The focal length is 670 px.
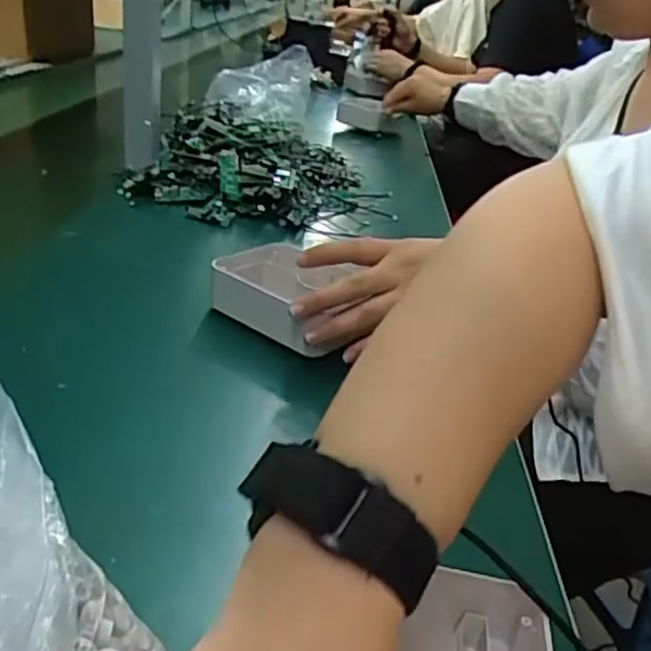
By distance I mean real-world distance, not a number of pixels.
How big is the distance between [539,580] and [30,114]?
1.36 meters

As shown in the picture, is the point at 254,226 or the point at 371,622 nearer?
the point at 371,622

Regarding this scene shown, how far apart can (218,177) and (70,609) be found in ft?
2.08

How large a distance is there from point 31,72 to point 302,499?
1.39 metres

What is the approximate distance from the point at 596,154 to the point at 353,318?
25.6cm

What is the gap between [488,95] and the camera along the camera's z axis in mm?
1128

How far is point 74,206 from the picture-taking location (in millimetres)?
1194

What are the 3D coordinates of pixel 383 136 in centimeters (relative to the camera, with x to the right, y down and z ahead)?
(10.9, -35.6, 127.2)

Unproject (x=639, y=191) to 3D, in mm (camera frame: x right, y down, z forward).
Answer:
(112, -48, 241)

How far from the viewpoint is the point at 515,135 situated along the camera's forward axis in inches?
44.12

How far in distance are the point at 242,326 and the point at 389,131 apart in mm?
830

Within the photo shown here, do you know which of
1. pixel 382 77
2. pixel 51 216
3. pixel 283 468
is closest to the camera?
pixel 283 468

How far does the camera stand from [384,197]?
3.102 feet

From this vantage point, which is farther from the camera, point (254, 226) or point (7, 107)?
point (7, 107)

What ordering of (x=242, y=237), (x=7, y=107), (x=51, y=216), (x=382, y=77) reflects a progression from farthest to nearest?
(x=382, y=77) → (x=7, y=107) → (x=51, y=216) → (x=242, y=237)

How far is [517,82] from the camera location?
3.599 feet

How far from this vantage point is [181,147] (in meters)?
0.85

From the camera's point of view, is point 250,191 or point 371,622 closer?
point 371,622

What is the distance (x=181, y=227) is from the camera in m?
0.77

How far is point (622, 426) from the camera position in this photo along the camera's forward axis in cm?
25.6

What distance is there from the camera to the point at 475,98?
3.796ft

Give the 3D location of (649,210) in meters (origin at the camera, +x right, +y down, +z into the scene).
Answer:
(0.113, -0.040, 0.235)

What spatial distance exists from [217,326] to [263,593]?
1.307 ft
